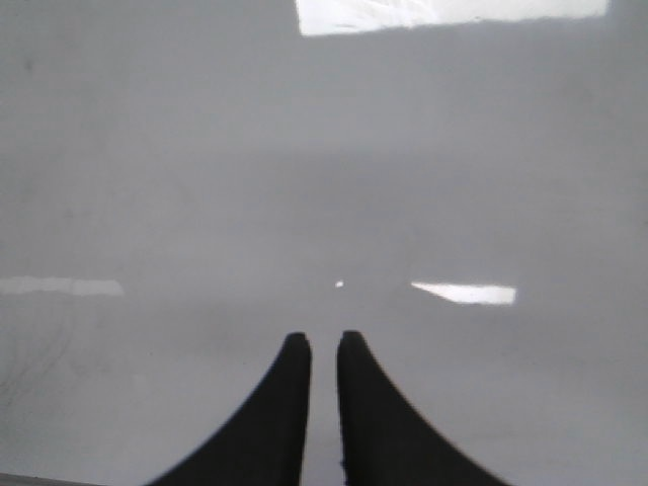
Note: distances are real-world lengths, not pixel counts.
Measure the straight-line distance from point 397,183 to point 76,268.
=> 6.5 in.
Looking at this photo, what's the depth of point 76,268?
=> 9.8 in.
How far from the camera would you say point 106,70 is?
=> 9.8 in.
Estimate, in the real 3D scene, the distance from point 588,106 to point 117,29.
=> 8.9 in.
